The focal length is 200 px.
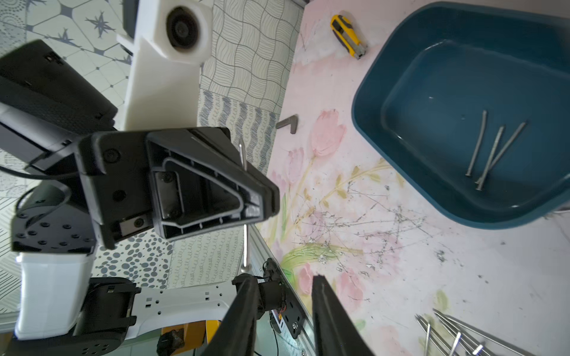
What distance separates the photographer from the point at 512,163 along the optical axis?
0.698 ft

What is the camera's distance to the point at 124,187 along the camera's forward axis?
11.7 centimetres

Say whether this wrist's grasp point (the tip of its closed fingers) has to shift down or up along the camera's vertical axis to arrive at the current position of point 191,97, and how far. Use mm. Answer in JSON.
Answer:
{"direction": "up", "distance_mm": 101}

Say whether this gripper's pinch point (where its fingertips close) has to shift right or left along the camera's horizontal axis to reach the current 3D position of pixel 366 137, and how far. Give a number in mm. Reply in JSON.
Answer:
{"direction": "right", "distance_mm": 125}

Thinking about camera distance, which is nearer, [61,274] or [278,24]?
[61,274]

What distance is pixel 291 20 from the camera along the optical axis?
2.127ft

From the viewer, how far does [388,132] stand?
12.99 inches

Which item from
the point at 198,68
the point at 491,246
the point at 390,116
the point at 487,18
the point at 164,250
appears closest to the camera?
the point at 198,68

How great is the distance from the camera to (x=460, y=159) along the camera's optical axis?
25.1cm

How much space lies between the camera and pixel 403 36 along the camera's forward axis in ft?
0.914

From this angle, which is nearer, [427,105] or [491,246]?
[491,246]

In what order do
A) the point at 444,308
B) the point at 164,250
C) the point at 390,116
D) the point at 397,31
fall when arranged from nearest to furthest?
the point at 444,308 → the point at 397,31 → the point at 390,116 → the point at 164,250

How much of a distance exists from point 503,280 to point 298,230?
0.367m

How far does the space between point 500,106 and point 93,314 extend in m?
0.612

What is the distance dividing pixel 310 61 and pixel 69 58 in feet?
1.865

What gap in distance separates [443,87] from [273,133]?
0.530 metres

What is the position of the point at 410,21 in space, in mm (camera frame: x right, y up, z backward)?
(170, 188, -263)

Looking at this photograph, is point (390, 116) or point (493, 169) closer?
point (493, 169)

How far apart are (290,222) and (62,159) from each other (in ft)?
1.522

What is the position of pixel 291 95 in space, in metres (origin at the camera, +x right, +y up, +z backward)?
(0.029, 0.228, -0.619)

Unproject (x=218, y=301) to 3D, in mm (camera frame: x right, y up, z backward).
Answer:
(-140, -259, -435)

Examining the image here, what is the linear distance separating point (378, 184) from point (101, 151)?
14.06 inches

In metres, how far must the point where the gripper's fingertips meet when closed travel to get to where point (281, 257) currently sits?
0.513

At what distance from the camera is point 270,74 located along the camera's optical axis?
0.669 meters

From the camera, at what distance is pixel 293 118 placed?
0.581 metres

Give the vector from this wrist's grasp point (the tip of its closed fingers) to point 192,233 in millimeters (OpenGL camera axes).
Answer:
(-54, 17, -24)

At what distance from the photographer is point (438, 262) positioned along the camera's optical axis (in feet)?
0.858
